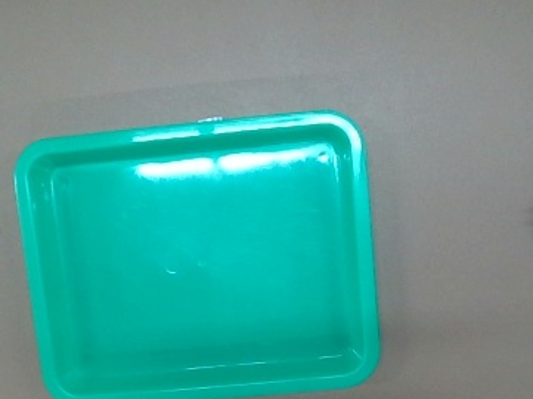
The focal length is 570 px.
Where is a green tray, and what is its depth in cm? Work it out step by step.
Pixel: (198, 251)
Edges: (28, 274), (371, 246)
Span in pixels = √((371 - 28)² + (274 - 246)²) = 344 px
True span ≈ 32.9 cm
Distance from the camera = focal length · true span / span in pixels = 570 · 32.9 / 344 = 54.5 cm
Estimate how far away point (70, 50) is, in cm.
55.1
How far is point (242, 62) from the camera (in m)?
0.548
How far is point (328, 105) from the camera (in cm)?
55.1
